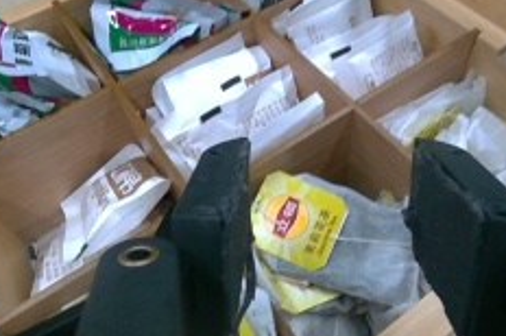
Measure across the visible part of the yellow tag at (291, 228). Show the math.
True size ≈ 2.8 cm
Opposite edges: (280, 255), (311, 183)
Size in the image = √((311 − 280)² + (255 − 183)²) = 78 px
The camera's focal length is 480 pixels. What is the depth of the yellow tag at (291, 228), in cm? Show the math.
Distance = focal length × true size / size in the image = 480 × 2.8 / 78 = 17.2 cm
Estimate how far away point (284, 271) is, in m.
0.162
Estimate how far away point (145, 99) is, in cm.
20.4
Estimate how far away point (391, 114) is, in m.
0.197
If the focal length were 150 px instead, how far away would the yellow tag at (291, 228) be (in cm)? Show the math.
Distance = focal length × true size / size in the image = 150 × 2.8 / 78 = 5.4 cm
